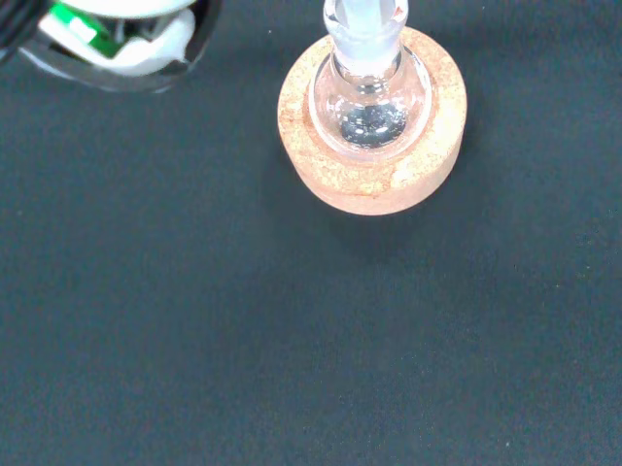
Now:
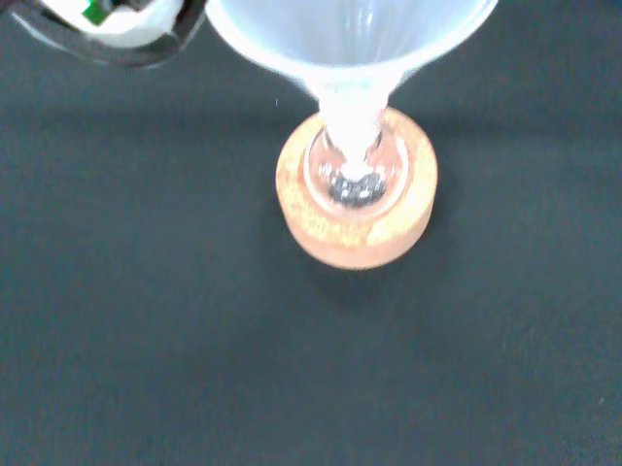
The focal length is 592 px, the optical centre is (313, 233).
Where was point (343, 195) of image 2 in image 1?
[358, 134]
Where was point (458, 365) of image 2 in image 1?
[504, 314]
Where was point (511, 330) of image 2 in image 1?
[562, 270]
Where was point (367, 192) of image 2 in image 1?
[386, 128]
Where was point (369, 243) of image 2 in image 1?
[394, 186]
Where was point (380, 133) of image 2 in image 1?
[399, 53]
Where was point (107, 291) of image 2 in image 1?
[105, 265]
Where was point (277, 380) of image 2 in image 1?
[303, 347]
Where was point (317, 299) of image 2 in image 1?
[338, 254]
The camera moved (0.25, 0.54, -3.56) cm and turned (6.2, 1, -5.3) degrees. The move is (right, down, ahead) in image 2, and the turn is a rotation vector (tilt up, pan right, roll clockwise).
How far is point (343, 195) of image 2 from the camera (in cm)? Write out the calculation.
In image 1: (358, 134)
Lens distortion: small
Without the rotation = (358, 134) rotated by (-6.2, -1, 5.3) degrees = (353, 203)
Parallax in x = 353 - 343 = 10 px
Pixels from centre = 353 - 313 = 40 px
Depth = (focal length · move right - pixels from centre · move ahead) / parallax = (592 · 0.25 - 40 · (-3.56)) / 10 = (148 - (-142.4)) / 10 = 290.4 / 10 = 29.0 cm
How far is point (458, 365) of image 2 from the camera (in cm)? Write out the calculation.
In image 1: (504, 314)
Lens distortion: small
Without the rotation = (504, 314) rotated by (-6.2, -1, 5.3) degrees = (485, 397)
Parallax in y = 397 - 365 = 32 px
Pixels from centre = 397 - 233 = 164 px
Depth = (focal length · move down - pixels from centre · move ahead) / parallax = (592 · 0.54 - 164 · (-3.56)) / 32 = (319.68 - (-583.84)) / 32 = 903.52 / 32 = 28.2 cm
